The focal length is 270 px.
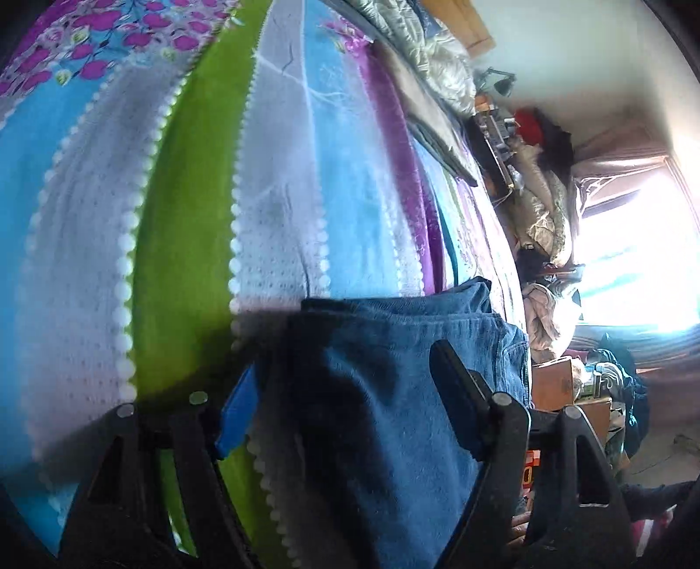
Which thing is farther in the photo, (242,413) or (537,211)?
(537,211)

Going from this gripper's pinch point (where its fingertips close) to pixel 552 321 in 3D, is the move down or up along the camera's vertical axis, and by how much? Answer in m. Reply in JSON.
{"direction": "down", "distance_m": 0.186}

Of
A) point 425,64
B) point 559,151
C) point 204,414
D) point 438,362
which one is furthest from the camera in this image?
point 559,151

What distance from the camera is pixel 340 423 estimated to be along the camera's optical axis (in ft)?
0.35

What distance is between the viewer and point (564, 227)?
1.34 metres

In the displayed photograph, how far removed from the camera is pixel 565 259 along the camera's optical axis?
54.22 inches

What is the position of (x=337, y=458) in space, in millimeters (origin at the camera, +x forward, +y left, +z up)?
(99, 4, -77)

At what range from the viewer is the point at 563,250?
53.28 inches

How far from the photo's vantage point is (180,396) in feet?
0.25

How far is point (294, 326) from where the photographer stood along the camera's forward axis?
121mm

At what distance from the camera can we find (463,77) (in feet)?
3.40

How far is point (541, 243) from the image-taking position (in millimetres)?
1429

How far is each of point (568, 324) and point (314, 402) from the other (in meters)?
1.70

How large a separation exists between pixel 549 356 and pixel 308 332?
1.52 meters

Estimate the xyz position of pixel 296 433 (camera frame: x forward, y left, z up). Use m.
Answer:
(0.107, 0.022, -0.069)

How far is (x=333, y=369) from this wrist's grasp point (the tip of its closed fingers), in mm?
20

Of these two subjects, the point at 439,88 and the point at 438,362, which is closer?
the point at 438,362

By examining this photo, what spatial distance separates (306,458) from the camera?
10.4cm

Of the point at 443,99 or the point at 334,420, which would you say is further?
the point at 443,99

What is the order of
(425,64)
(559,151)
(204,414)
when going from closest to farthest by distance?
(204,414)
(425,64)
(559,151)

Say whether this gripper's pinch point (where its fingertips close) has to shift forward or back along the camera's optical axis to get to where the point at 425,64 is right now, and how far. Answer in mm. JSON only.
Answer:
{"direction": "forward", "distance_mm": 676}

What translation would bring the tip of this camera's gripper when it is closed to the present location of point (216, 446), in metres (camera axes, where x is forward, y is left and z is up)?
(-0.075, 0.034, -0.009)

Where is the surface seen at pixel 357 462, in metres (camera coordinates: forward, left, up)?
(0.099, -0.005, -0.079)

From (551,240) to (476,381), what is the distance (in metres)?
1.89

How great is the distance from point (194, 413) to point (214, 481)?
0.02 meters

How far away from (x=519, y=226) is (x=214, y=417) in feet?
6.29

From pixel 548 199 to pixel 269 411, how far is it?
2.00 meters
